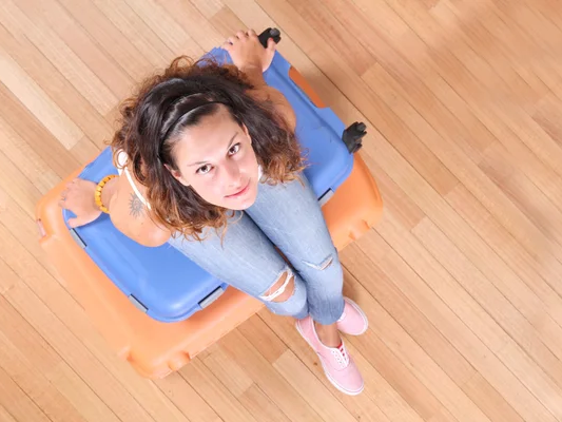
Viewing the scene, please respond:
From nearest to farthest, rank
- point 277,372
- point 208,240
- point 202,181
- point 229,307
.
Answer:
point 202,181 → point 208,240 → point 229,307 → point 277,372

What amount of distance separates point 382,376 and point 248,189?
865 mm

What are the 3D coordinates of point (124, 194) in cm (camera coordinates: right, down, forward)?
(-30, -3, 109)

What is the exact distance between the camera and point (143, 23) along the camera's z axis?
164 centimetres

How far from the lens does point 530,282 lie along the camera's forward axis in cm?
159

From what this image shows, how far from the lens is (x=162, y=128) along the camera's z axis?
2.76ft

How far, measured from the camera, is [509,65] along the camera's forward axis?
1.64 meters

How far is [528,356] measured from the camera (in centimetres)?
158

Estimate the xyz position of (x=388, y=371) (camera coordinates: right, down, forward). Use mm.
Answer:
(296, 443, 1564)

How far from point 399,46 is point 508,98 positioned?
35 centimetres

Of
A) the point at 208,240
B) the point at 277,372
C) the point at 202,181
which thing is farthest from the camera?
the point at 277,372

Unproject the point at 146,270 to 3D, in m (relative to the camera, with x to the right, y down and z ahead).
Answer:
(-0.31, 0.14, 1.28)

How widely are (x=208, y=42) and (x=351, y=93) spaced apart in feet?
1.45

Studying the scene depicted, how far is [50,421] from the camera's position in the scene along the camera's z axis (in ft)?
5.11

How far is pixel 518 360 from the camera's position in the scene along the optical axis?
158 centimetres

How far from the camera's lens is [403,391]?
5.11 ft

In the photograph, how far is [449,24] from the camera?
5.41 feet

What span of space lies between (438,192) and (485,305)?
340 millimetres

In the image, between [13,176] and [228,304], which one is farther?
[13,176]

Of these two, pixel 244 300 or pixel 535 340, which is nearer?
pixel 244 300

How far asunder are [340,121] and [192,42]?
22.9 inches

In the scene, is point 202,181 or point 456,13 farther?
point 456,13

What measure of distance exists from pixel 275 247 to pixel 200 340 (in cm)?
31
